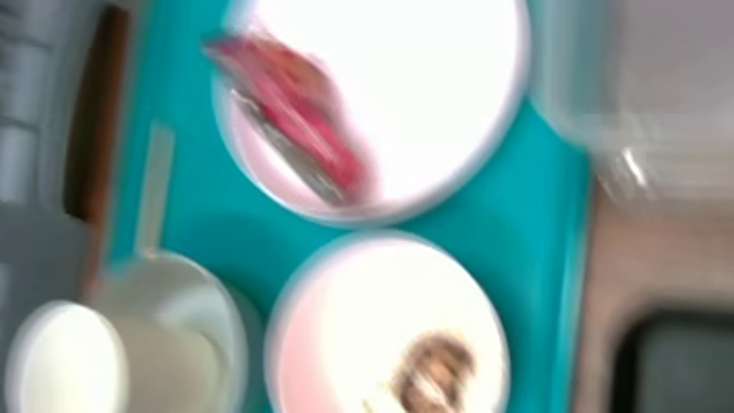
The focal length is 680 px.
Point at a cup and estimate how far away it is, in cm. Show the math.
Location: (113, 384)
Edge pixels: (6, 371), (209, 412)
Apparent size = sqrt((209 - 6)^2 + (412 - 371)^2) = 207 px
Real size: about 10.4 cm
Distance from the camera = focal length * real size / apparent size = 680 * 10.4 / 207 = 34.2 cm
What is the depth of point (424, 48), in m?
0.375
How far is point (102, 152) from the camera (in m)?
0.463
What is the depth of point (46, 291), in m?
0.432
